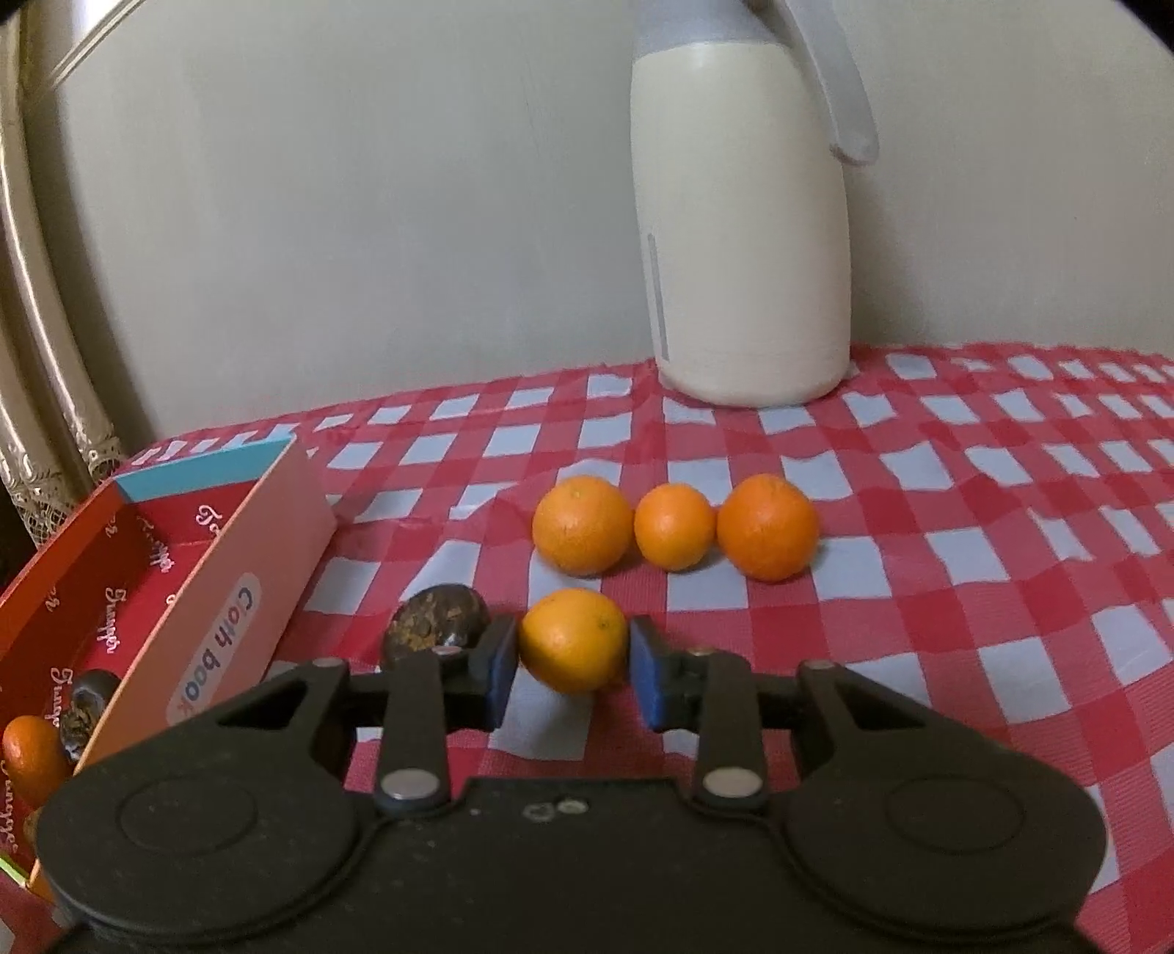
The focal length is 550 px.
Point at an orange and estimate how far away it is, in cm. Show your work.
Pixel: (768, 528)
Opposite edges: (733, 564), (803, 494)
Size in the image = √((803 − 733)² + (564 − 494)²) = 99 px
Physical size ≈ 3.5 cm
Depth = focal length × physical size ÷ size in the image = 550 × 3.5 ÷ 99 = 19.4 cm
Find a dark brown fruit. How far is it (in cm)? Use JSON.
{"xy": [450, 614], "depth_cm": 17.0}
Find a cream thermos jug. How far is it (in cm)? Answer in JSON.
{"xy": [739, 107], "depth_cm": 20.6}
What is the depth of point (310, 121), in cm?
34.0
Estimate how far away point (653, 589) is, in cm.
20.1
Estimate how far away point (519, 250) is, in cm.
39.4
